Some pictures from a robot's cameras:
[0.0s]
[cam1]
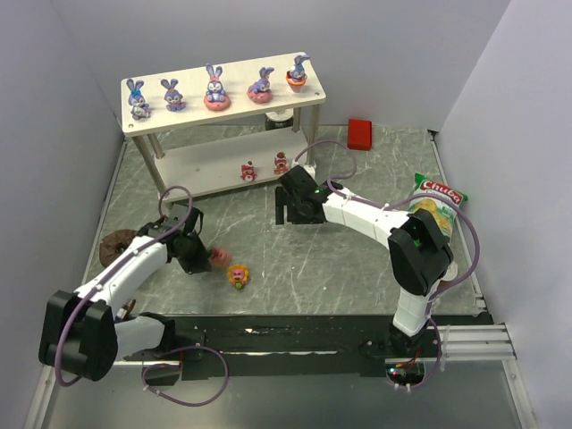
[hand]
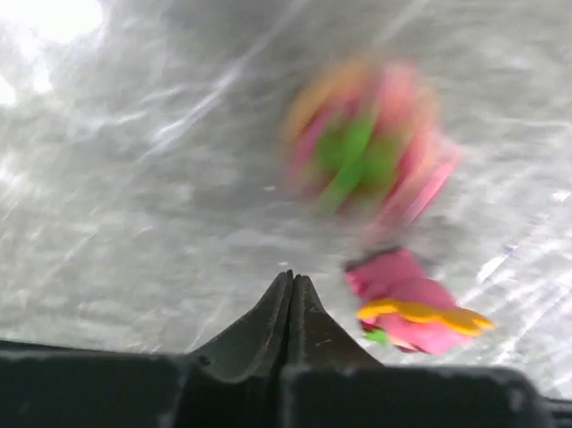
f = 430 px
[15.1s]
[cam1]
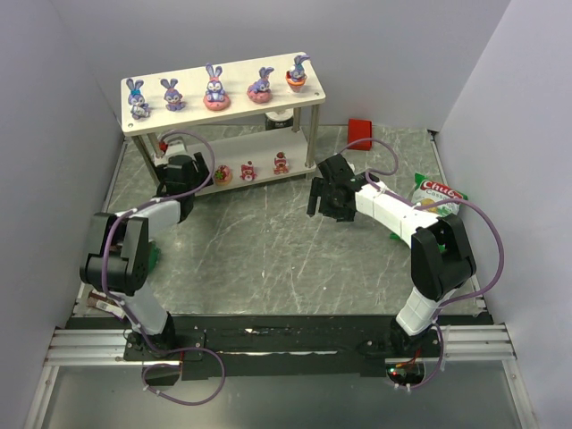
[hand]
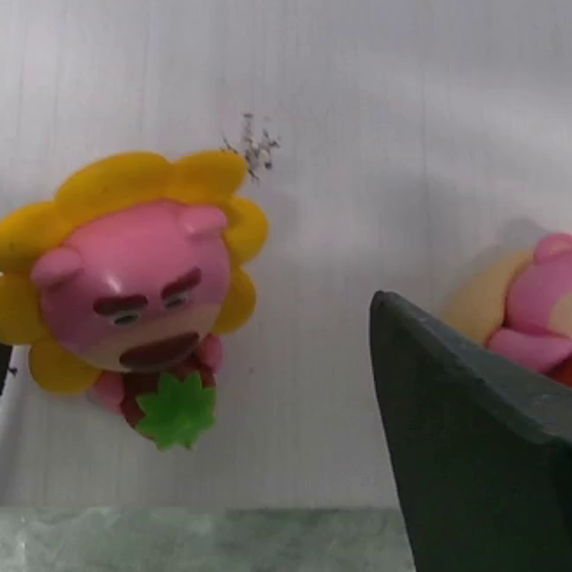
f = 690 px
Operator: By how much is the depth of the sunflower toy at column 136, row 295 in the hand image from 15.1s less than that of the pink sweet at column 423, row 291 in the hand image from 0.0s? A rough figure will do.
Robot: 0.07 meters.
